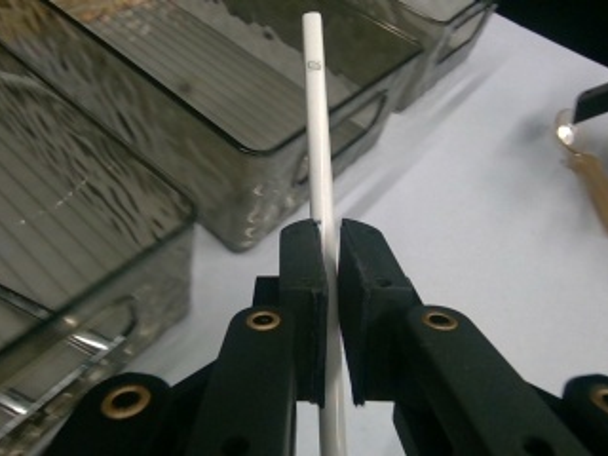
How far from the camera would you say the spot at (603, 234) is (inches)? -> Approx. 11.9 inches.
How far from the camera would you say the stick near (320, 160) is (inches)? -> Approx. 4.4 inches.
How far from the camera would you say the spot at (487, 128) is (inches)? -> Approx. 13.8 inches.
How far from the camera would you say the spot at (113, 356) is (inches)? -> Approx. 6.2 inches.
How far from the camera would you say the spot at (390, 346) is (inches)? -> Approx. 3.0 inches.
How far from the camera would you say the spot at (409, 274) is (inches)? -> Approx. 9.6 inches.
